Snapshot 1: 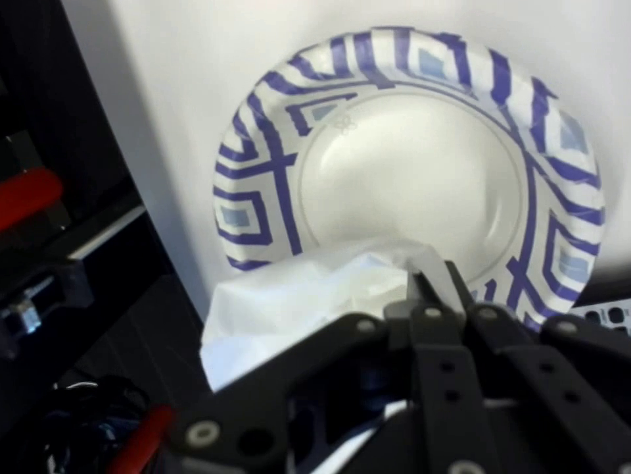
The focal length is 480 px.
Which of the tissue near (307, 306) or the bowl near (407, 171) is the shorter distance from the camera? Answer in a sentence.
The tissue is the nearer one.
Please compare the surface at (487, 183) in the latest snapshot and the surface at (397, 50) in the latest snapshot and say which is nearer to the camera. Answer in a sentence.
It's the surface at (397, 50) in the latest snapshot.
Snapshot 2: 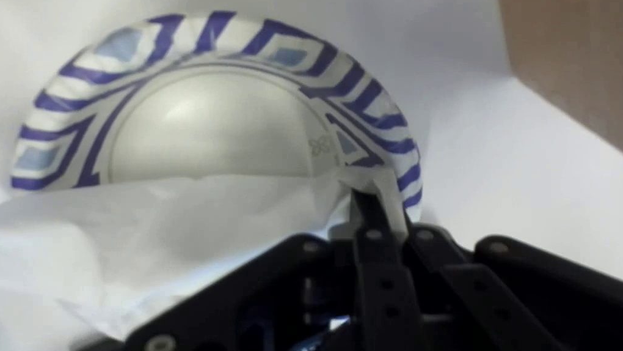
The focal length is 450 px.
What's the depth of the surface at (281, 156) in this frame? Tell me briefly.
18.8 cm, roughly.
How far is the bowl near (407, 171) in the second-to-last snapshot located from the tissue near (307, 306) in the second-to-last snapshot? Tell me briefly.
About 7.7 cm, straight-line.
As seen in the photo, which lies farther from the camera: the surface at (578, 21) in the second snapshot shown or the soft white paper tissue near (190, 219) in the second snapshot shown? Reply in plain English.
the soft white paper tissue near (190, 219) in the second snapshot shown
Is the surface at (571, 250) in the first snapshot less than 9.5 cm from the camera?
no
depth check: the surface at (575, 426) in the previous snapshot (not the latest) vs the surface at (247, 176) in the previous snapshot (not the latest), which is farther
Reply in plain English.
Farther: the surface at (247, 176) in the previous snapshot (not the latest)
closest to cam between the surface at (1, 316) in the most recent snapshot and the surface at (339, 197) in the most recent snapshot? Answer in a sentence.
The nearer one is the surface at (339, 197) in the most recent snapshot.
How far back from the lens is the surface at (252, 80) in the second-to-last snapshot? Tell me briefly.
About 20.7 cm.
